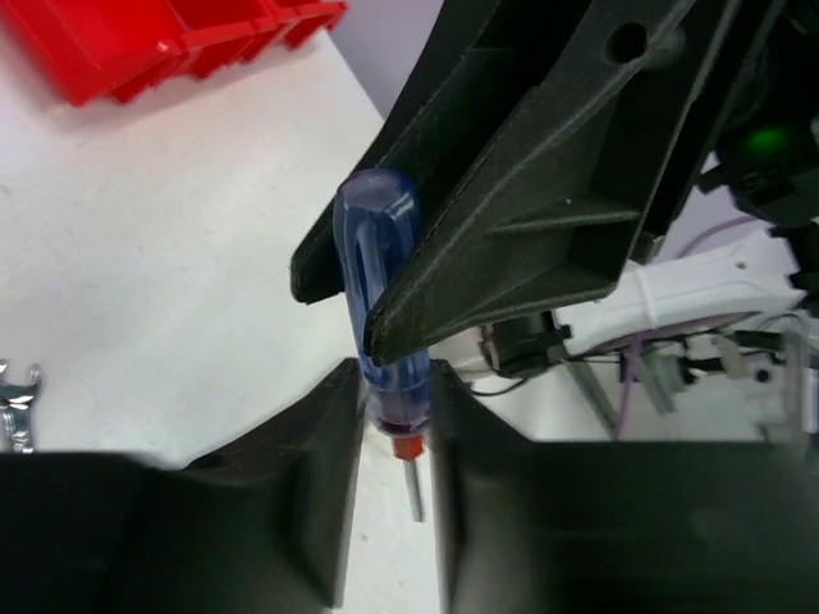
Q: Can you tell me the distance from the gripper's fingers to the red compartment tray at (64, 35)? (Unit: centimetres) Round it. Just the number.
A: 31
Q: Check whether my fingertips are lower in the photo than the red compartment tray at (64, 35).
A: yes
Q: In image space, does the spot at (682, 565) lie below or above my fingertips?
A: below
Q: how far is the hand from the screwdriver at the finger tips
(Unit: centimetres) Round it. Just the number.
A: 6
